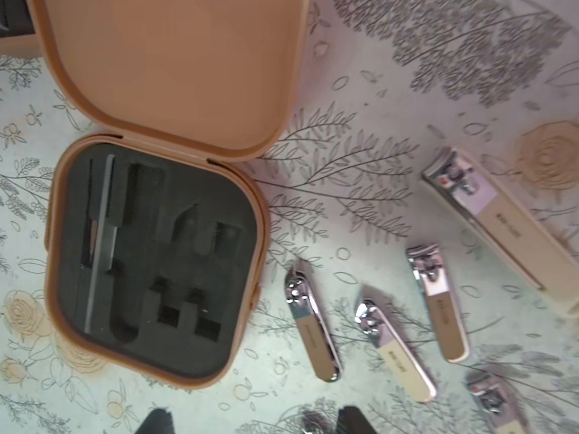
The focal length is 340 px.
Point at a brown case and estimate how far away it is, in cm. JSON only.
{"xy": [169, 25], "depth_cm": 13.2}
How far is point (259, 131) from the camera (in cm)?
14.6
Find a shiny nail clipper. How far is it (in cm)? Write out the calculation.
Pixel: (405, 366)
Edge pixels: (359, 303), (429, 400)
Size in the image = sqrt((429 - 359)^2 + (400 - 303)^2) = 120 px
Physical size: about 5.8 cm
Distance = focal length * physical size / size in the image = 340 * 5.8 / 120 = 16.4 cm
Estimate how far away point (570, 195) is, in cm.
14.4
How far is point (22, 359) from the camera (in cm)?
21.6
